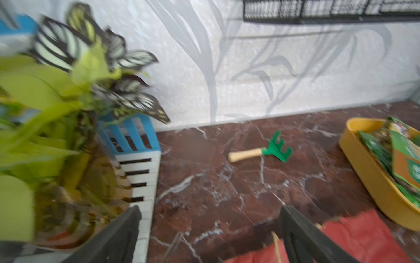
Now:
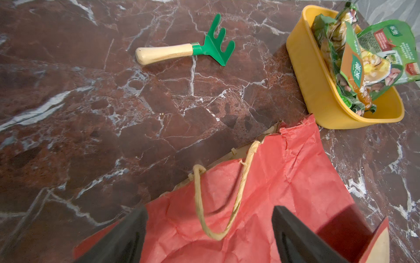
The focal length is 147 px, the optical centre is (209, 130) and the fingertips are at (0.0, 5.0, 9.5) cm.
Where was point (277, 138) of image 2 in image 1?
[338, 227]
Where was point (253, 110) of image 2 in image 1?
[315, 199]
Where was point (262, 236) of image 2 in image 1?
out of view
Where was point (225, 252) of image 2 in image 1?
out of view
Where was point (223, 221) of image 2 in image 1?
out of view
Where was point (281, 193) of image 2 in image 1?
out of view
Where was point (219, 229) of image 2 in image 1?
out of view
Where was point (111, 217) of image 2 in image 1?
out of view
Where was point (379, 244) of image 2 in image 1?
out of view
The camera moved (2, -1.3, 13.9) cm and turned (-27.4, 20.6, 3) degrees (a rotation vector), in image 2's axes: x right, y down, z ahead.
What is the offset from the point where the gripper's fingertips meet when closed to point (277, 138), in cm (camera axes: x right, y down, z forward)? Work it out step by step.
Match in image 1: (338, 227)
Lens distortion: small, but non-square pixels can throw off triangulation
Estimated depth ≈ 18.8 cm
Right of the camera = (x − centre x) × depth / focal length = (277 − 209) × 18.8 / 147 = 8.7 cm
Down from the camera = (y − centre y) × depth / focal length = (138 − 130) × 18.8 / 147 = 1.0 cm
Offset = (right, down, depth) − fingertips = (8.7, 1.0, 18.8) − (0.0, 5.0, 9.5) = (8.7, -4.0, 9.3) cm
Between the fingers? no
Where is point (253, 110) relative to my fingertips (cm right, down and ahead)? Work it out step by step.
Match in image 1: (315, 199)
Lens distortion: small
With the camera's turn undone = (315, 199) rotated by (27.4, -20.6, -3) degrees = (245, 116)
Disparity in x = 245 − 253 = -8 px, too small to triangulate
Estimated depth ≈ 26.0 cm
Right of the camera = (x − centre x) × depth / focal length = (253 − 209) × 26.0 / 147 = 7.8 cm
Down from the camera = (y − centre y) × depth / focal length = (110 − 130) × 26.0 / 147 = -3.5 cm
Offset = (right, down, depth) − fingertips = (7.8, -3.5, 26.0) − (0.0, 5.0, 9.5) = (7.8, -8.5, 16.5) cm
Between the fingers? no
